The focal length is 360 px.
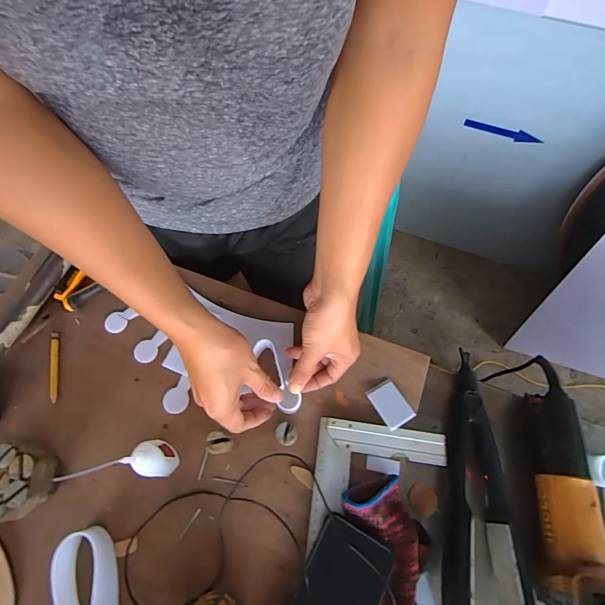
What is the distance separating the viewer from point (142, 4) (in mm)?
196

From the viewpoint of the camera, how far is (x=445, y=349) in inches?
50.61

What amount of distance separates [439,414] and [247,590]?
1.002 ft

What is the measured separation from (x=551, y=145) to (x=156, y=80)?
125.4 centimetres

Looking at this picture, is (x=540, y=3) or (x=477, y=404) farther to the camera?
(x=540, y=3)

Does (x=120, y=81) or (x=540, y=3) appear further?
(x=540, y=3)

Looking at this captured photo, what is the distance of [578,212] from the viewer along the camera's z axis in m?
1.039

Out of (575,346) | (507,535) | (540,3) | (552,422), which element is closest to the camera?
(507,535)

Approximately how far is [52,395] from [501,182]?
1.377 meters

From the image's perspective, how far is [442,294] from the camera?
1.357m

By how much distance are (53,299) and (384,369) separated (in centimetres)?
46.5

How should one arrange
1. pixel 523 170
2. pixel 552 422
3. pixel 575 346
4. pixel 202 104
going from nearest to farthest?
pixel 202 104 < pixel 552 422 < pixel 523 170 < pixel 575 346

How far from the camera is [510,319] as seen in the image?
4.152 feet

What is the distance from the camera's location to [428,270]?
141.0 centimetres

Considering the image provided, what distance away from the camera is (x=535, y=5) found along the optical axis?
2.586ft

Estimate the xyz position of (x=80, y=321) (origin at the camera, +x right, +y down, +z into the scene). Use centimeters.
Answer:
(-31.2, 2.5, 50.8)

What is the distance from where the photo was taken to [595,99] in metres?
0.981

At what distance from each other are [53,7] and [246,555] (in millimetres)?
496

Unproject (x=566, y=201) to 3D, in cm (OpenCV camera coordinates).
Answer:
(79.4, -30.6, 107.7)

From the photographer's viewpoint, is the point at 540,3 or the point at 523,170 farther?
the point at 523,170

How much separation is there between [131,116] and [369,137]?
7.76 inches

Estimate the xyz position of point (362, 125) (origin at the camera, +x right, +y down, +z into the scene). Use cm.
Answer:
(5.2, -15.5, 30.8)

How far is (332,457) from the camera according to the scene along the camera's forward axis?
445 millimetres
